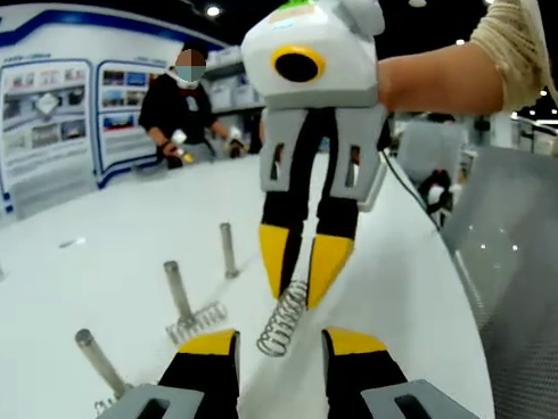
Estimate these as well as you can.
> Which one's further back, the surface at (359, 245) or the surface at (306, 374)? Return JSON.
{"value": "surface at (359, 245)"}
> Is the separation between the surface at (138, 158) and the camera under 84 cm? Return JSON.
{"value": false}
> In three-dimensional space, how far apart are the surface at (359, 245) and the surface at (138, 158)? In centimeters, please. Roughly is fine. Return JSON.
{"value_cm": 243}
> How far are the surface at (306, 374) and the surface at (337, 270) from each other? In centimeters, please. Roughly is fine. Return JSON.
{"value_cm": 7}
